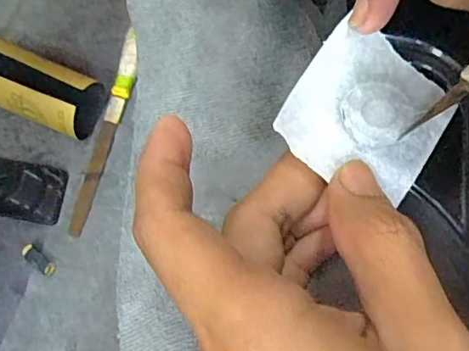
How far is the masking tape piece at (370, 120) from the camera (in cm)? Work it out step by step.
Opposite edges: (404, 59), (324, 180)
Actual size ≈ 4.7 cm
Size in the image = sqrt((404 - 324)^2 + (180 - 59)^2) = 145 px
Focal length ≈ 520 px
Depth = focal length * actual size / size in the image = 520 * 4.7 / 145 = 16.9 cm
